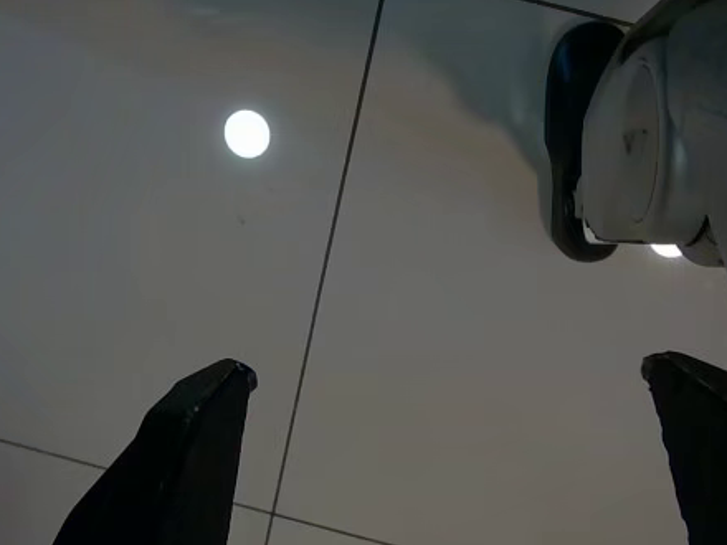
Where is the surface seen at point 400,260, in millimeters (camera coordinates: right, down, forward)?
(34, -11, 601)

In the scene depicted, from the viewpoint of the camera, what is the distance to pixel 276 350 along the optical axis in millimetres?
651

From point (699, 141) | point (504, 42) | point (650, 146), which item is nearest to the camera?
point (699, 141)

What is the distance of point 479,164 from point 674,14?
364 mm

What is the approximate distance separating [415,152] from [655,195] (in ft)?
1.23

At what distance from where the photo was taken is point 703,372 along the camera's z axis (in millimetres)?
92

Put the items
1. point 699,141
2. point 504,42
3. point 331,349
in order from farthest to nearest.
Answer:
point 331,349, point 504,42, point 699,141

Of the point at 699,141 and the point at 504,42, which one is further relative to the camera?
the point at 504,42

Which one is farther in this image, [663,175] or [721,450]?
[663,175]

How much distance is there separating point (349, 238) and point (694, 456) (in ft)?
1.69

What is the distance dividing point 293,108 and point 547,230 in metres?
0.24

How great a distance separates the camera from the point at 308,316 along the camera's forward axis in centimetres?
63.3

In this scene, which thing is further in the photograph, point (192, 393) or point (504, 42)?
point (504, 42)

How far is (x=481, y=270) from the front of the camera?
1.951 feet

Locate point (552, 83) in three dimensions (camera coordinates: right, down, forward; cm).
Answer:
(14.7, -14.7, 52.2)

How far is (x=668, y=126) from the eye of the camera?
0.634 ft

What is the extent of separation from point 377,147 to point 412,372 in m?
0.21

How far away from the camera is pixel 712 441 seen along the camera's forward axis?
87 millimetres

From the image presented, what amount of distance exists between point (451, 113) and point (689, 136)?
39.0cm

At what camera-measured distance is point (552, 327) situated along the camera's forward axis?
1.983 feet

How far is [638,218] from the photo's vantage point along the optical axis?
0.23 metres

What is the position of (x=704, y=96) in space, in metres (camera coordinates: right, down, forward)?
(0.084, -0.044, 0.164)

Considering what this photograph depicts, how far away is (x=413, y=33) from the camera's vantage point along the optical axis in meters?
0.54
